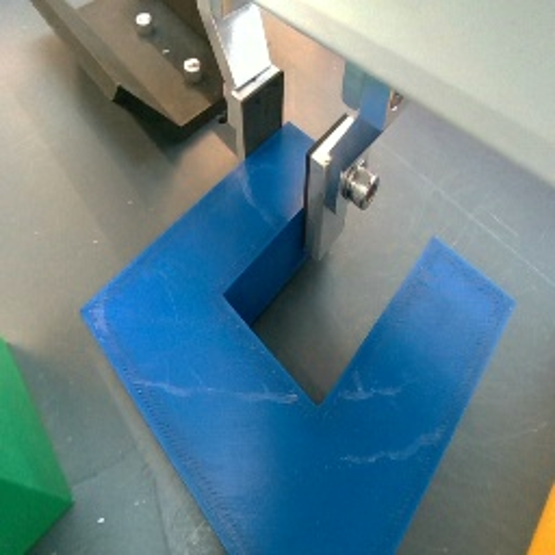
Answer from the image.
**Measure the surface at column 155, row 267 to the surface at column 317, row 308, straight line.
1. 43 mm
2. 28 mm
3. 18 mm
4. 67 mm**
4

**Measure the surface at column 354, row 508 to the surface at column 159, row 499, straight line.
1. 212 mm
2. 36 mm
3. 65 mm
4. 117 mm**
3

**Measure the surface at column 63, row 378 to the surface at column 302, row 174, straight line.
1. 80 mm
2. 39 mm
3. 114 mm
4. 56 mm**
3

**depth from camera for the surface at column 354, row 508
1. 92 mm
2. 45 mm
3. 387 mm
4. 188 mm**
1

